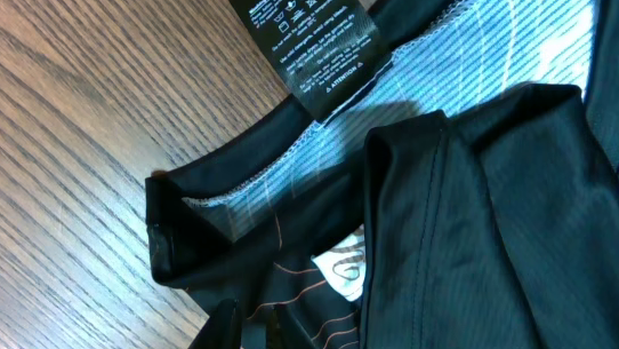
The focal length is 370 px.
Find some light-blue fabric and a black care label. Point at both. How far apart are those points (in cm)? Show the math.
Light-blue fabric: at (509, 38), depth ≈ 11.6 cm
Black care label: at (312, 28), depth ≈ 11.1 cm
Offset in the image plane ≈ 6.4 cm
Depth offset = 11.6 − 11.1 = 0.5 cm
Total distance = √(offset in the image plane² + depth offset²) = √(6.4² + 0.5²) = 6.4 cm
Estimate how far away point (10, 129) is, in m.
0.141
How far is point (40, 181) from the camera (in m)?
0.146
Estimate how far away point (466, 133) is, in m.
0.125
